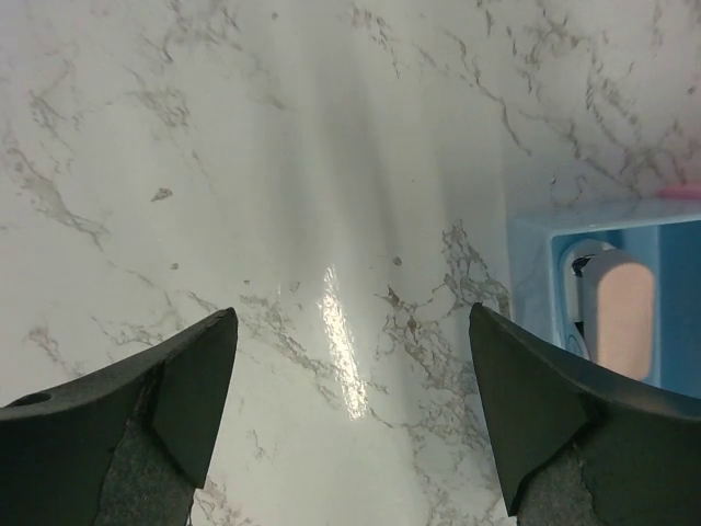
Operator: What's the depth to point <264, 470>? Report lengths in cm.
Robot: 24.9
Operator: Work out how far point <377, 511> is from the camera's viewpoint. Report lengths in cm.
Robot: 25.0
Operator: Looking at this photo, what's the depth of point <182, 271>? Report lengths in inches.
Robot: 9.0
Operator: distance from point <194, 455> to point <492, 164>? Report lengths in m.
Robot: 0.175
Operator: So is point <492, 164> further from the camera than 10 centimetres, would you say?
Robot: yes
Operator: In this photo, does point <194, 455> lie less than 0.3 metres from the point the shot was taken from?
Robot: yes
